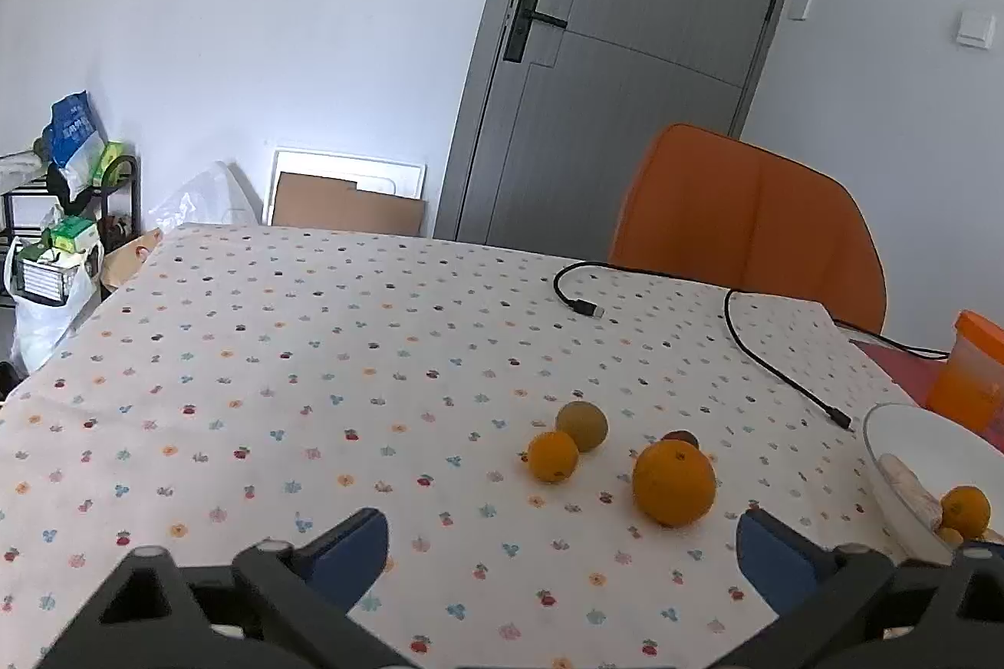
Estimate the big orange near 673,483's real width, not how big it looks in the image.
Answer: Somewhere near 4.2 centimeters.
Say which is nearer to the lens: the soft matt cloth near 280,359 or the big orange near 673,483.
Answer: The big orange is closest.
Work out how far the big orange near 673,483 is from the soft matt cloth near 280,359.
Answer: Approximately 22.1 centimeters.
